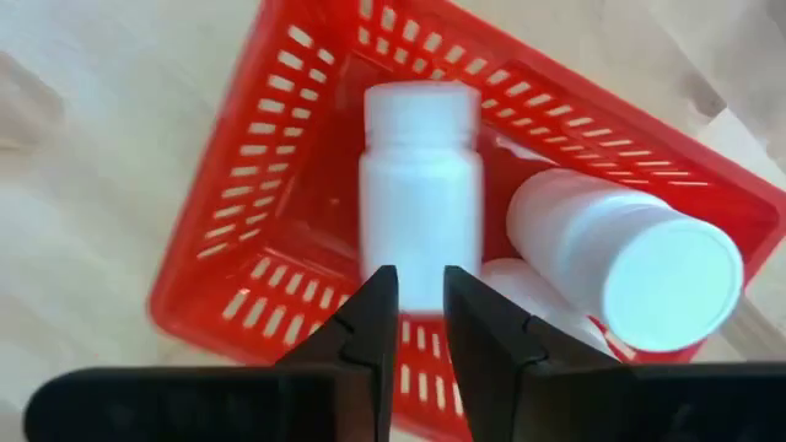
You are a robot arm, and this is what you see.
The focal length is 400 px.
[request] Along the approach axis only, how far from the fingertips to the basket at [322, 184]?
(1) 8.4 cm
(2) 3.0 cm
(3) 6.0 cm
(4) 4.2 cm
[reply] (3) 6.0 cm
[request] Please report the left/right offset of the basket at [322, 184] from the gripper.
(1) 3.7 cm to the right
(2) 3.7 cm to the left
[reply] (2) 3.7 cm to the left
